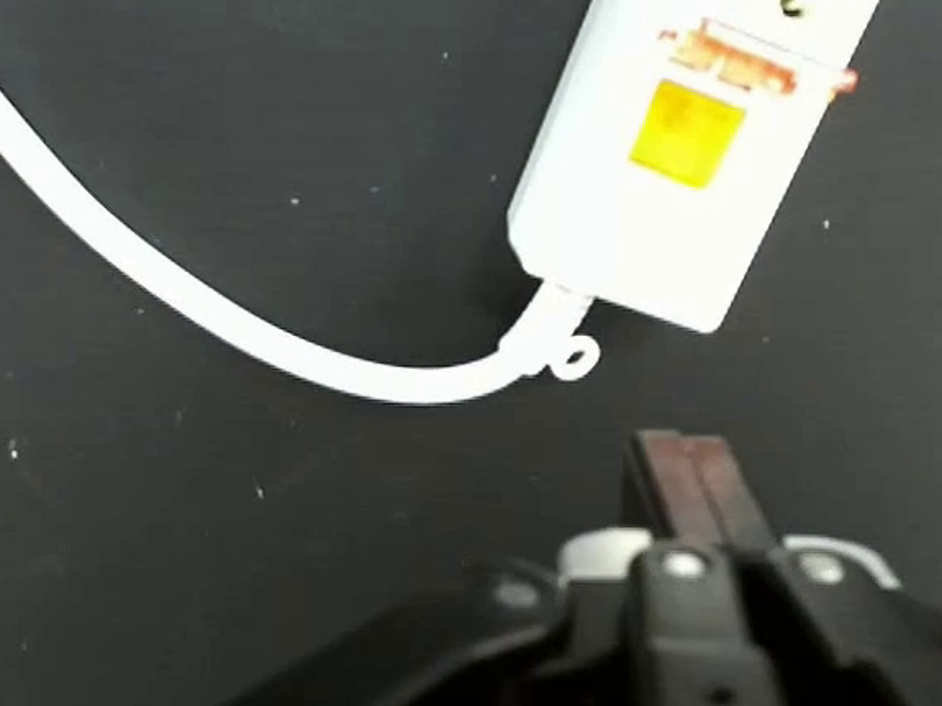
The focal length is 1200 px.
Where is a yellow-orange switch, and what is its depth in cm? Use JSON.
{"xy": [688, 130], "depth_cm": 25.8}
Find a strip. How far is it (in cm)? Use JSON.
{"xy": [628, 169], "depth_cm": 26.1}
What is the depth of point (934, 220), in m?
0.309
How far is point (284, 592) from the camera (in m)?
0.344
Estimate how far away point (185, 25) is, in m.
0.278
